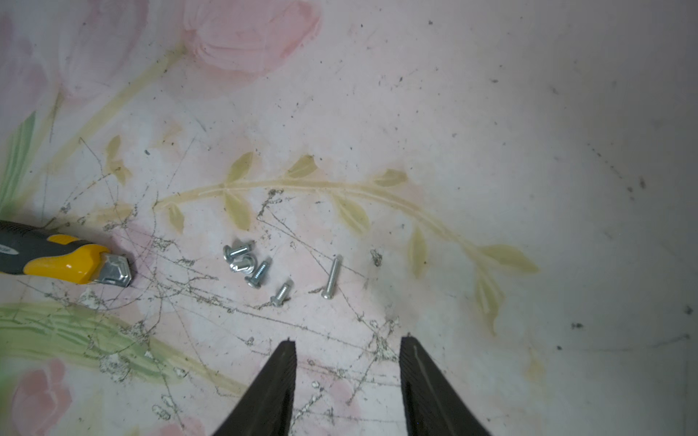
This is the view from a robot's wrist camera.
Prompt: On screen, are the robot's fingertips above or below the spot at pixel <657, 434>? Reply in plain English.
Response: The robot's fingertips appear above the spot at pixel <657, 434> in the photo.

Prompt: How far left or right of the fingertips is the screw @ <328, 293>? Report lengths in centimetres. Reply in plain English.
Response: The left/right displacement of the screw @ <328, 293> relative to the tool tip is 1.1 centimetres left.

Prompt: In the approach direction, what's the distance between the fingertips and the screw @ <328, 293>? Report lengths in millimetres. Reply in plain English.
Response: The gripper's remaining advance to be level with the screw @ <328, 293> is 51 millimetres.

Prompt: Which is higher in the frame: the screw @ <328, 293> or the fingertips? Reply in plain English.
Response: In the frame, the screw @ <328, 293> appears higher than the fingertips.

